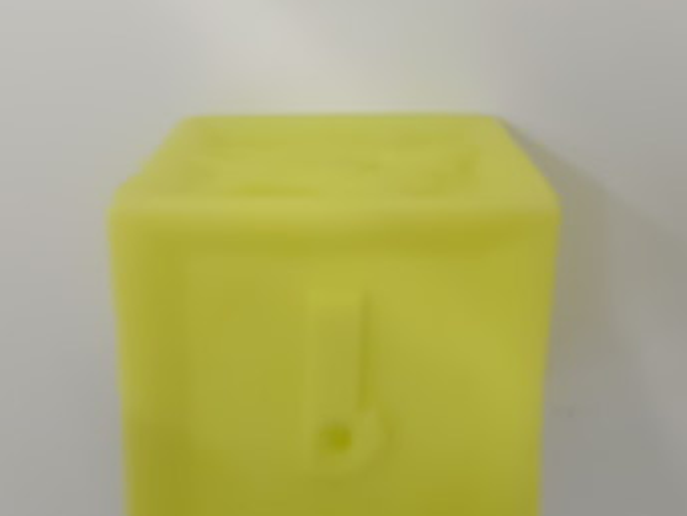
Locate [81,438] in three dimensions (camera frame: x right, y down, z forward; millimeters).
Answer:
(-48, 33, 187)

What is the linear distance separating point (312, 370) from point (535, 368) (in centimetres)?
2.8

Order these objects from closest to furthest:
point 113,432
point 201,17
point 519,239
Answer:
1. point 519,239
2. point 201,17
3. point 113,432

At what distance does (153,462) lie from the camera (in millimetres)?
132

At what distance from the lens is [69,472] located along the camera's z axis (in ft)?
0.62

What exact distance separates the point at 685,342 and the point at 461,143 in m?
0.06

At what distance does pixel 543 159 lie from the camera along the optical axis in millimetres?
171

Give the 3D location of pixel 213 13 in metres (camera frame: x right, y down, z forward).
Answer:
(-0.021, -0.040, 0.163)

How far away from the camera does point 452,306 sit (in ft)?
0.41

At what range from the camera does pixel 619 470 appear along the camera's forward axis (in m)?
0.19

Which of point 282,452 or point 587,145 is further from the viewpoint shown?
point 587,145

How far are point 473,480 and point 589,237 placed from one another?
6.0 centimetres

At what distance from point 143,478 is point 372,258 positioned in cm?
4.1

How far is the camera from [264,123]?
0.16 m

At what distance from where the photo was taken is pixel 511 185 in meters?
0.13

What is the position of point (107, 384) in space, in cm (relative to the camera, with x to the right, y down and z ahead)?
(-4.2, 2.3, 18.4)

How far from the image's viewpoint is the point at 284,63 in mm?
166

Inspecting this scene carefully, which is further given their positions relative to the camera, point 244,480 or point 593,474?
point 593,474

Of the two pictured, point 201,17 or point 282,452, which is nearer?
point 282,452

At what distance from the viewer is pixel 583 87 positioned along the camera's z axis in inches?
6.59

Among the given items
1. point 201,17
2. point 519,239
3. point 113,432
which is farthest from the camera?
point 113,432

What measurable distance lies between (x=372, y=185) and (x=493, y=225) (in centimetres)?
1.8

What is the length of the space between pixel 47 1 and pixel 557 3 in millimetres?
82
